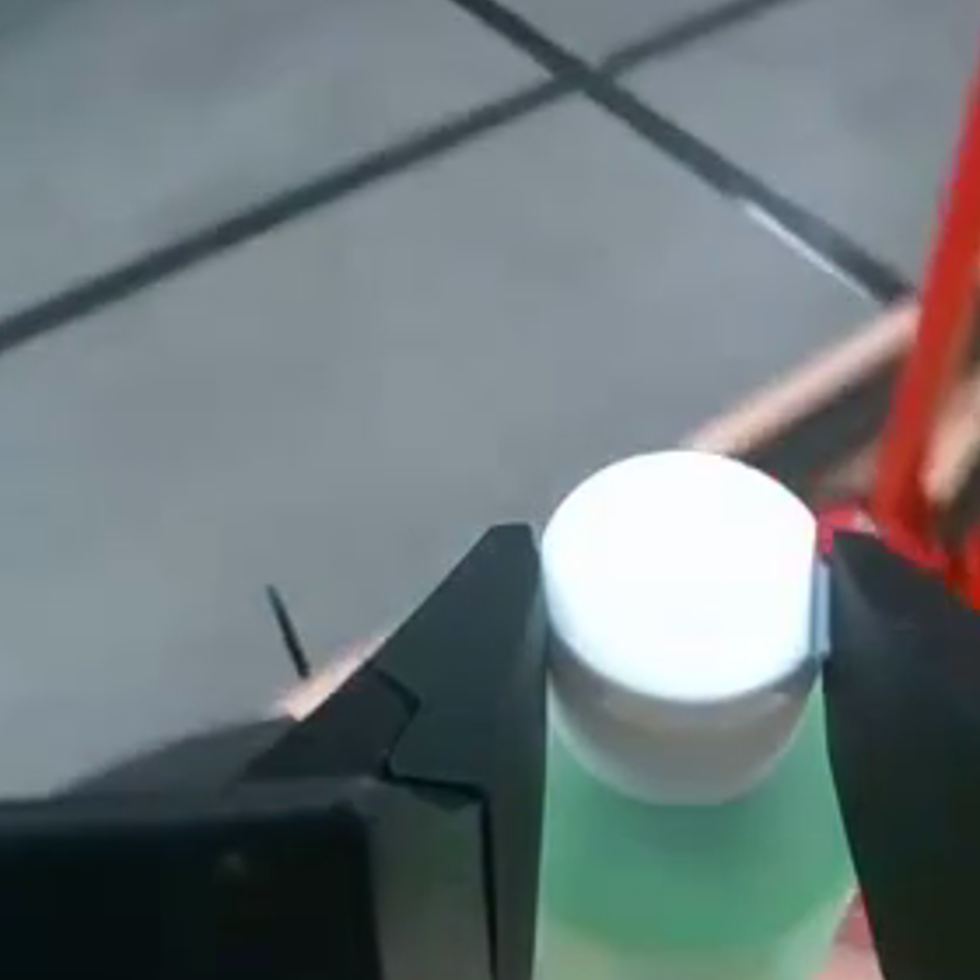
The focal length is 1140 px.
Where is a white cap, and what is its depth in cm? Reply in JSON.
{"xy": [684, 540], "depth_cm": 10.0}
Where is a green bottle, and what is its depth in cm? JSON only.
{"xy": [698, 880], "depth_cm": 11.0}
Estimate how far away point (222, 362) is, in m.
1.703
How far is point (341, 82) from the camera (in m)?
2.244
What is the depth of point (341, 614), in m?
1.387
